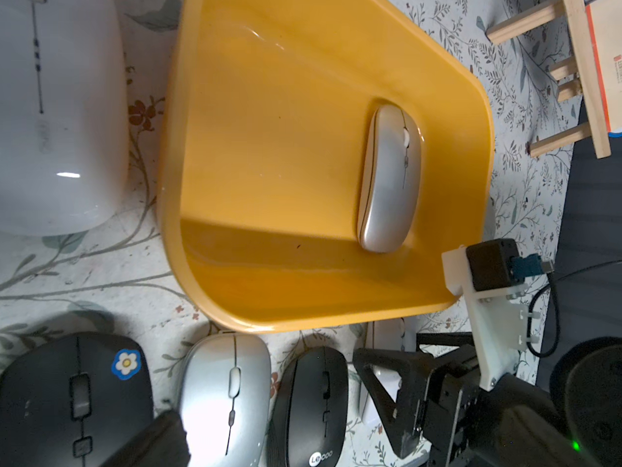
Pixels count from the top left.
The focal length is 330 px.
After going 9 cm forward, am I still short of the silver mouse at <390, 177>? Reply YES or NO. YES
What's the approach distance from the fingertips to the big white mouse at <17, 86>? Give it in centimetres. Approximately 6.0 cm.
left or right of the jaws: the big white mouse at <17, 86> Looks like left.
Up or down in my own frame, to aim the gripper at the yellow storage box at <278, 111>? For pointing at the yellow storage box at <278, 111>, the required vertical shift in the gripper frame is up.
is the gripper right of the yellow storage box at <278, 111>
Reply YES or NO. YES
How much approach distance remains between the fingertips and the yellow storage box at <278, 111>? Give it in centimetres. Something like 15.5 cm.
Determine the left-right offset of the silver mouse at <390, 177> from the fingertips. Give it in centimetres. Roughly 3.8 cm right for the silver mouse at <390, 177>.
